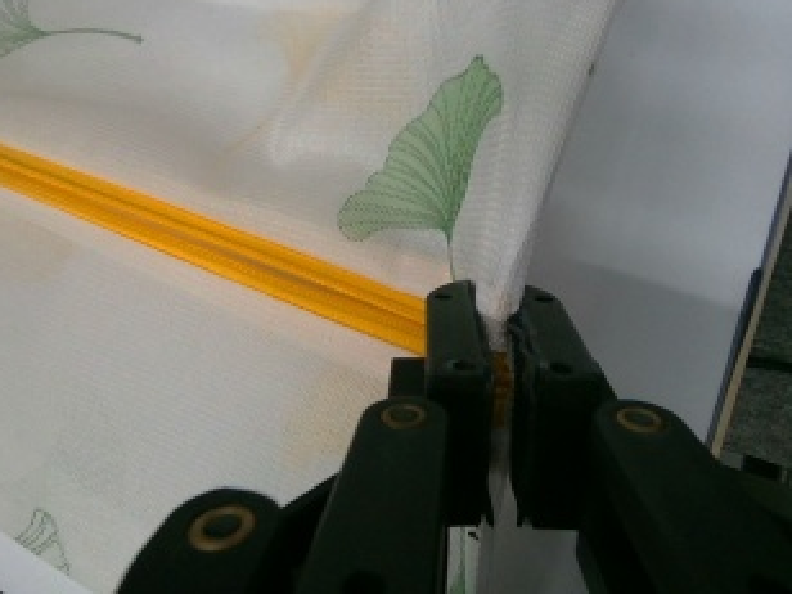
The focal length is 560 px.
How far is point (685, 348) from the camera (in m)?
0.117
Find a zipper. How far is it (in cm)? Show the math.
Location: (145, 222)
Edges: (147, 246), (165, 201)
Size in the image = √((165 − 147)² + (246 − 201)²) = 48 px
Actual size ≈ 1.3 cm
Depth = focal length × actual size ÷ size in the image = 560 × 1.3 ÷ 48 = 15.2 cm
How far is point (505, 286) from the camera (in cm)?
9.4
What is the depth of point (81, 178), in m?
0.159
